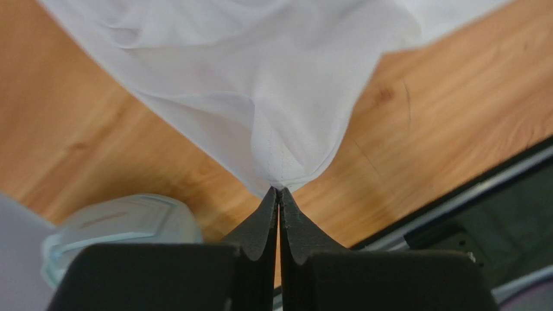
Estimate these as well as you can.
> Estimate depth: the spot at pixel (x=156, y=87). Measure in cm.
22 cm
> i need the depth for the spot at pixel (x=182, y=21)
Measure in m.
0.20 m
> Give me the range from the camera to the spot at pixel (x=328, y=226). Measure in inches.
11 in
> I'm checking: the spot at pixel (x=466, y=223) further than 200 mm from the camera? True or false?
true
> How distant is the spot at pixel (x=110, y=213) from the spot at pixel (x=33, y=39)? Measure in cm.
15 cm
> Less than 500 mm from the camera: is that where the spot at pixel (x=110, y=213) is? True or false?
true
